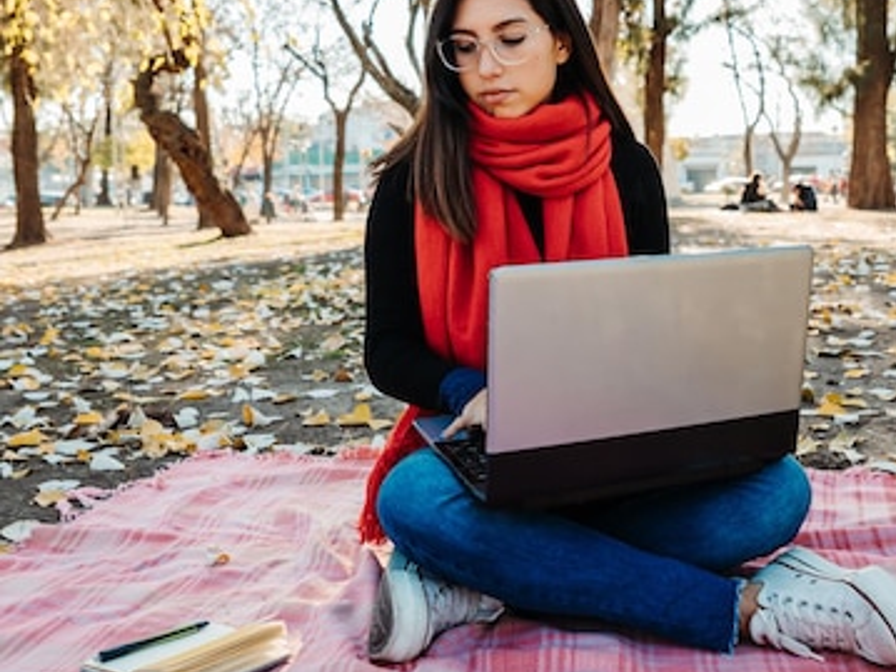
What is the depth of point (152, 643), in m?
1.979
